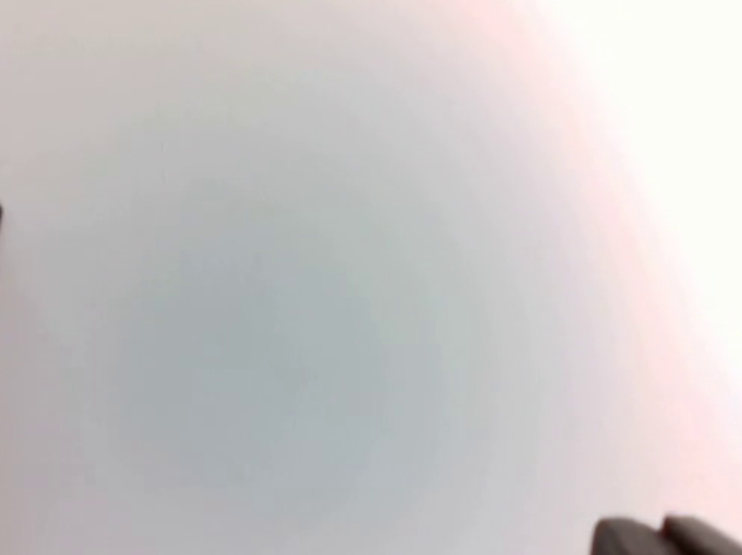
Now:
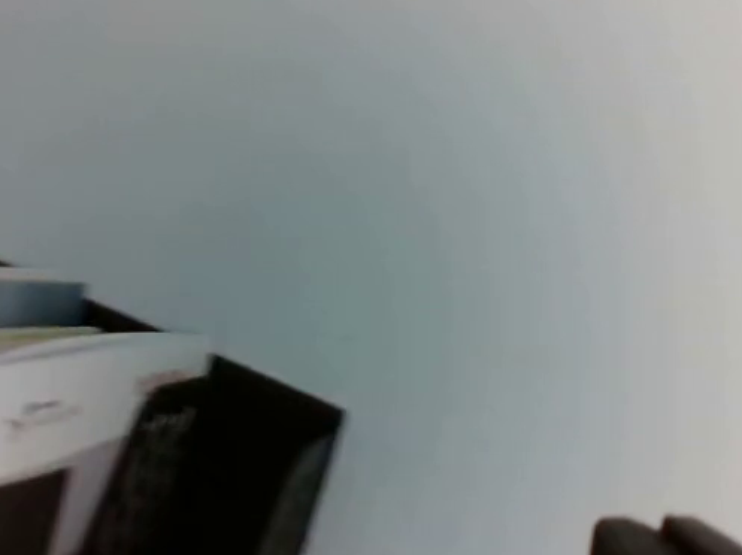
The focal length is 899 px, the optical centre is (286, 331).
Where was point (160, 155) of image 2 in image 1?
out of view
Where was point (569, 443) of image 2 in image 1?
[231, 141]
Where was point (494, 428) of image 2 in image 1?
[168, 141]
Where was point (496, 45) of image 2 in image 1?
out of view
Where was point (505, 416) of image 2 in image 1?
[174, 129]
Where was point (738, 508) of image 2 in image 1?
[365, 163]
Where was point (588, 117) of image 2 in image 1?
out of view
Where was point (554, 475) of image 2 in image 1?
[224, 170]
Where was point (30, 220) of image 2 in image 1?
out of view
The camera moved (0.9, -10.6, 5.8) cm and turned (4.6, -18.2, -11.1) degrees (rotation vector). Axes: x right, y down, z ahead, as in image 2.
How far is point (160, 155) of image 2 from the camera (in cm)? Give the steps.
In image 1: out of view, so can't triangulate
Depth by eye: about 49.6 cm
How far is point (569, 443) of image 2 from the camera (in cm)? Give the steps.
In image 1: (231, 141)
Lens distortion: small
With the camera's turn undone = (231, 141) rotated by (-4.6, 18.2, 11.1) degrees = (551, 231)
Shift in y = 231 - 443 = -212 px
Pixels from centre = 231 - 331 = -100 px
Depth = (focal length * move down - pixels from centre * move ahead) / shift = (899 * (-10.6) - (-100) * 5.8) / (-212) = (-9529.4 - (-580)) / (-212) = -8949.4 / (-212) = 42.2 cm
